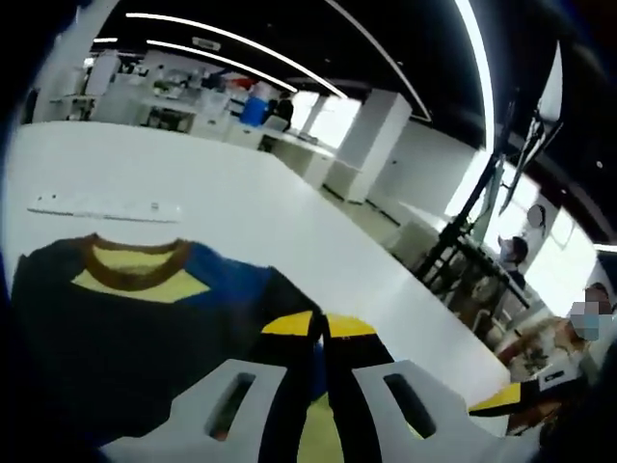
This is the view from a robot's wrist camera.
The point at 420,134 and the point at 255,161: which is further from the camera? the point at 420,134
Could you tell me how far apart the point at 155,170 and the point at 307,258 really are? 34.4 cm
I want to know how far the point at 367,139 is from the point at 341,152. 68.6 cm
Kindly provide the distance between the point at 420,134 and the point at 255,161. 473.9 cm
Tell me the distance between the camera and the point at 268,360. 6.5 cm
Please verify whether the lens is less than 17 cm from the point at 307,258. no
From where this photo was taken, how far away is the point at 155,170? 30.2 cm
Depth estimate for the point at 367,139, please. 382.0 cm
